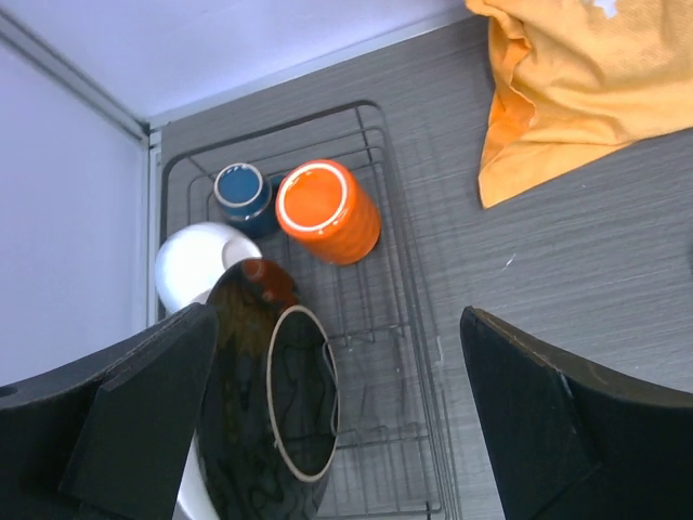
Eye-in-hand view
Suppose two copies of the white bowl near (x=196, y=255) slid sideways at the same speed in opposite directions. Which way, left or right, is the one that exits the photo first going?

left

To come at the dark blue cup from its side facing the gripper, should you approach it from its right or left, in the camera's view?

right

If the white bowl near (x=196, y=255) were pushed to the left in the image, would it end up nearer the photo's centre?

no

